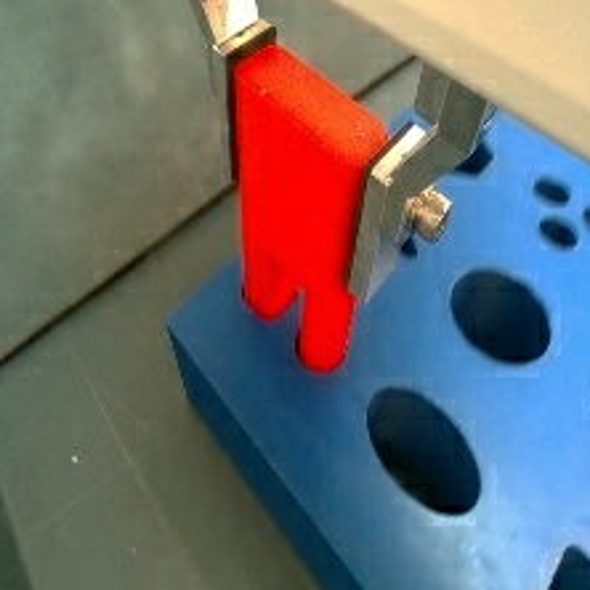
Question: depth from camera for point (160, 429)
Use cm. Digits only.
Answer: 22.0

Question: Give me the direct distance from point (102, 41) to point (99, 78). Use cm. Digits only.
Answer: 1.9

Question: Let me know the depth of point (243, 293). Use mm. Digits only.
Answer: 199

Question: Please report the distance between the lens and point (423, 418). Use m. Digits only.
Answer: 0.179

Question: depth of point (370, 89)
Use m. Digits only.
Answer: 0.392

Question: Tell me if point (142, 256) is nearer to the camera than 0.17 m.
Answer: no

